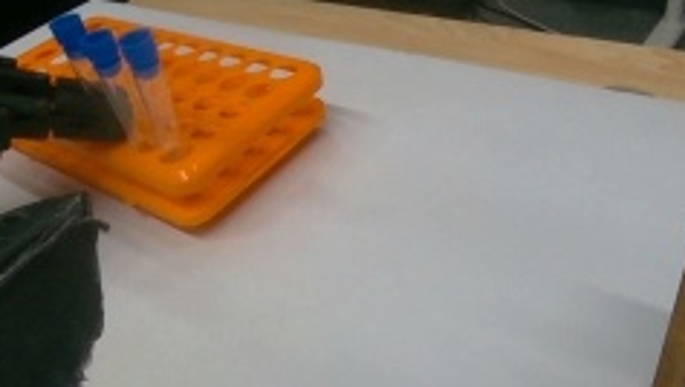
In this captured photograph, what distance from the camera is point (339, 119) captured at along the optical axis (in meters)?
0.42

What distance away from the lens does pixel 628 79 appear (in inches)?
17.13

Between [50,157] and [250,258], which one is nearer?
[250,258]

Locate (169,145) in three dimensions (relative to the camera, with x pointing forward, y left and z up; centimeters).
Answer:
(32.2, 8.9, 2.5)

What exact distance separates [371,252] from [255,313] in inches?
2.56

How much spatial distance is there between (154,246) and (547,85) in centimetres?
26.6

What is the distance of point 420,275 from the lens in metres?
0.30

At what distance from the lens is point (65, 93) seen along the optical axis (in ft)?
1.05

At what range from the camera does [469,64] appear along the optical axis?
44.4cm

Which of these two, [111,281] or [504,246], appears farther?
[111,281]

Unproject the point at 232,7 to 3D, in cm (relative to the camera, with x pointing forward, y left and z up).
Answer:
(64.9, 11.4, 19.4)

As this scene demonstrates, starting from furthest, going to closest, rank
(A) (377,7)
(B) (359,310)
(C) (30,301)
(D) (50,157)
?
(A) (377,7)
(D) (50,157)
(B) (359,310)
(C) (30,301)

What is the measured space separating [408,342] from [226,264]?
0.359 feet

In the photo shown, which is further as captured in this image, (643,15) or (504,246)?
(643,15)

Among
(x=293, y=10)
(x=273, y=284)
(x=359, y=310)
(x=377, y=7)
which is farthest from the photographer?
(x=377, y=7)

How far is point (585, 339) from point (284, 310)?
13.4cm

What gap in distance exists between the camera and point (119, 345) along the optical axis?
0.985ft

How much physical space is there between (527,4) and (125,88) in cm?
177.6

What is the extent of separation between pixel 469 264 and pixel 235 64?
0.648 feet

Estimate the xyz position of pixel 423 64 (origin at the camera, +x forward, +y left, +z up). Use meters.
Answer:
(0.455, -0.059, 0.093)

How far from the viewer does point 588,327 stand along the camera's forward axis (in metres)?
0.27

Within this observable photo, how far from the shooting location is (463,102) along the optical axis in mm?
410

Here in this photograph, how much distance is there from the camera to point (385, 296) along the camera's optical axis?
29.7 centimetres
